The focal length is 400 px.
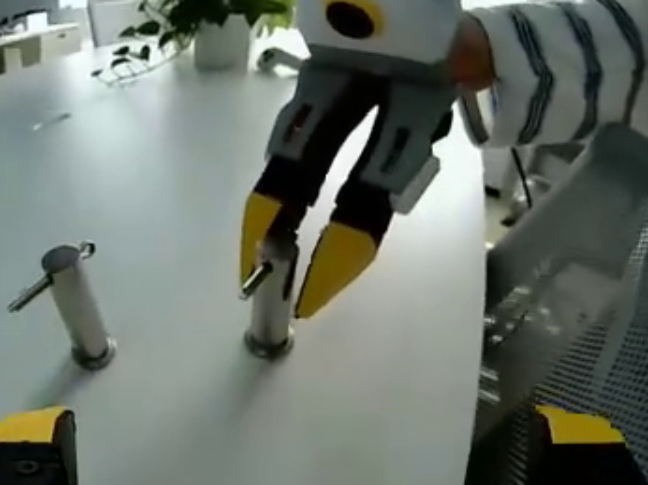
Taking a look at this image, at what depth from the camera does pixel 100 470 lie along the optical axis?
133 millimetres

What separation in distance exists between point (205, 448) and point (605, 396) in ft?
0.672

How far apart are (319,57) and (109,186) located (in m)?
0.242

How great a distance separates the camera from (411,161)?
0.179 metres

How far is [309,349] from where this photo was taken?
0.216m

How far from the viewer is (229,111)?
21.39 inches

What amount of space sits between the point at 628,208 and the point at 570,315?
0.284ft

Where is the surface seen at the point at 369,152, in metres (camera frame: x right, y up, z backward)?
(0.022, 0.043, -0.186)

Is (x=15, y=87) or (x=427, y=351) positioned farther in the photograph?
(x=15, y=87)

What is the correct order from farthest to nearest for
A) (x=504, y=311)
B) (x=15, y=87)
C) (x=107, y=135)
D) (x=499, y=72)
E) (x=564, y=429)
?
1. (x=15, y=87)
2. (x=107, y=135)
3. (x=504, y=311)
4. (x=499, y=72)
5. (x=564, y=429)

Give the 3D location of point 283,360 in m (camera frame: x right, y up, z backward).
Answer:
(-0.021, -0.063, -0.207)

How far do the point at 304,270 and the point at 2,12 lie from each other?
5.777m

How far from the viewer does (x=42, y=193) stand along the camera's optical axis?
30.3 cm

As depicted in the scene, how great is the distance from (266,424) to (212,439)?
0.027 meters

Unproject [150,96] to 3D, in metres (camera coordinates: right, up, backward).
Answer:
(-0.283, 0.243, -0.581)

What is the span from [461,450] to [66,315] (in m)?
0.204

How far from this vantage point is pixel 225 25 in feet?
2.424

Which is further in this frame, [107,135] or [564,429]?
[107,135]

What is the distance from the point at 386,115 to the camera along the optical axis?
187 mm

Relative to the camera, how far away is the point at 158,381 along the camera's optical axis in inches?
7.08

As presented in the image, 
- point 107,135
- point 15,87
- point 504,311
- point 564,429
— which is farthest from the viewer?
point 15,87

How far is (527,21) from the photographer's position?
0.202 metres

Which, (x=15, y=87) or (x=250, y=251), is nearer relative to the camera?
(x=250, y=251)
